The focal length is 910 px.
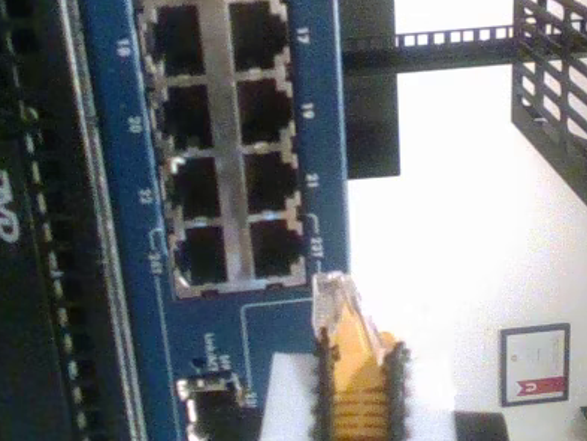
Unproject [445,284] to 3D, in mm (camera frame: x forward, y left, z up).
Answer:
(3239, -545, -231)

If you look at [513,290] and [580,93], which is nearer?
[580,93]

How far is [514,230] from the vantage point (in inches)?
123.43

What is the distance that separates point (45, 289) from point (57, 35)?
0.157 feet

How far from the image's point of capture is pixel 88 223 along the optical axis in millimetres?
171

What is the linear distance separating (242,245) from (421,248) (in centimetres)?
301.2

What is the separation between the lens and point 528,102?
0.61 meters

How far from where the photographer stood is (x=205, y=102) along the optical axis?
0.18 metres

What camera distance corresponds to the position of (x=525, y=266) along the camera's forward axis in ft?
10.57

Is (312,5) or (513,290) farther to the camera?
(513,290)

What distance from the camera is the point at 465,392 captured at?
3732mm

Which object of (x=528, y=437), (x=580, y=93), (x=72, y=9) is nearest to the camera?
(x=72, y=9)

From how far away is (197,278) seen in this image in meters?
0.19

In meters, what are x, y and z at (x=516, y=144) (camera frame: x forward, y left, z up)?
(3.018, -0.750, 0.256)

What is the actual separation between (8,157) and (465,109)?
2.88m

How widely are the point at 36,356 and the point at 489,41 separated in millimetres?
805

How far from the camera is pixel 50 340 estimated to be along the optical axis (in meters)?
0.18

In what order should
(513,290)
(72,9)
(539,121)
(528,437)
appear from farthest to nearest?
(528,437) → (513,290) → (539,121) → (72,9)

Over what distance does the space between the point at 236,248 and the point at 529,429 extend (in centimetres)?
391.1

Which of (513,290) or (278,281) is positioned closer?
(278,281)

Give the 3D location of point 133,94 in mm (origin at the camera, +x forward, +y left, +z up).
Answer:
(172, 30, 23)

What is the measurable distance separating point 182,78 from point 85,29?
19 millimetres

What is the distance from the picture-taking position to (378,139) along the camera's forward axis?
3.00 m
